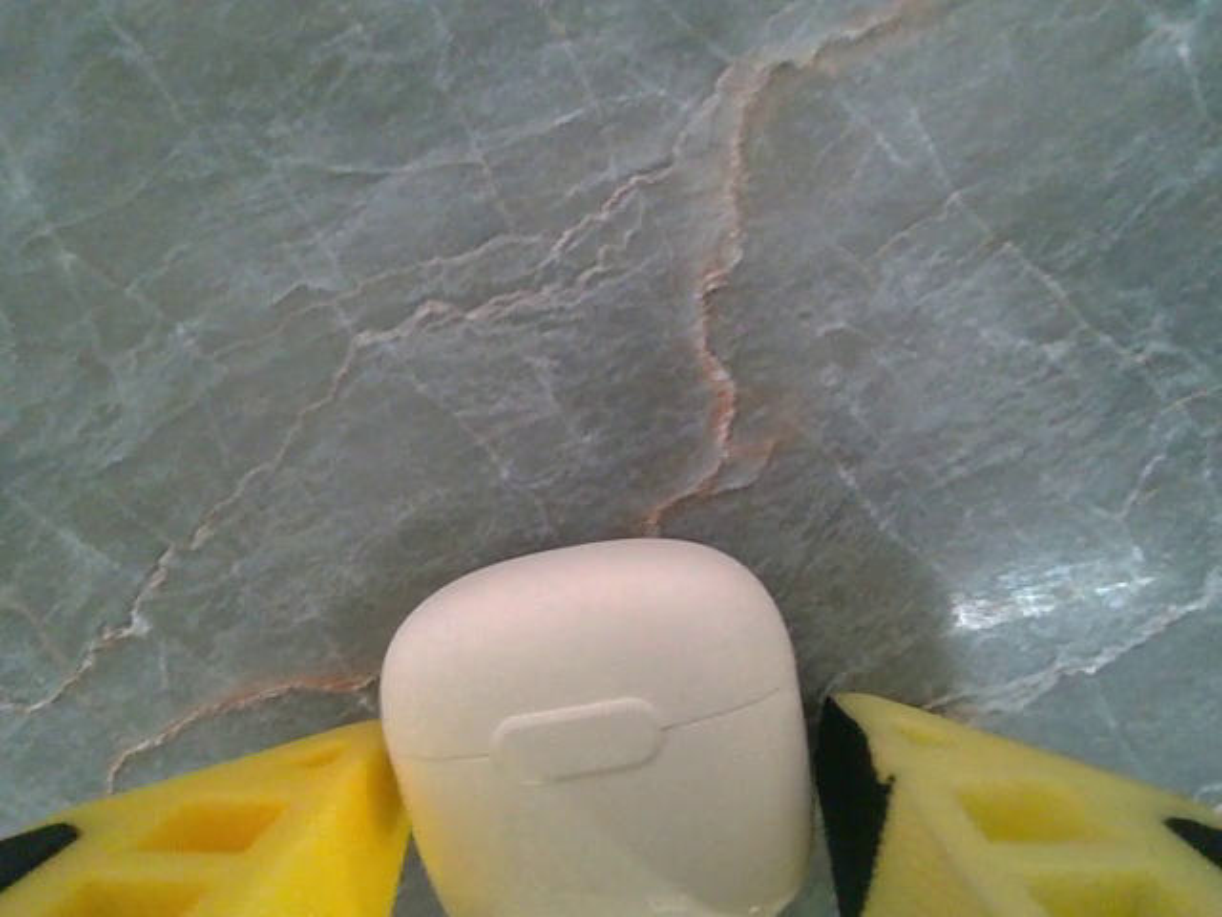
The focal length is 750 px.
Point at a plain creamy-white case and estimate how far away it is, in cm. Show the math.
Pixel: (592, 734)
Edge pixels: (384, 727), (802, 727)
Size in pixels = 802 - 384 = 418 px
Real size: about 4.4 cm
Distance = focal length * real size / size in pixels = 750 * 4.4 / 418 = 7.9 cm
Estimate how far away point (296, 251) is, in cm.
9.1
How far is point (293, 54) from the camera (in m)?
0.088
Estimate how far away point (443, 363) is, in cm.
9.1
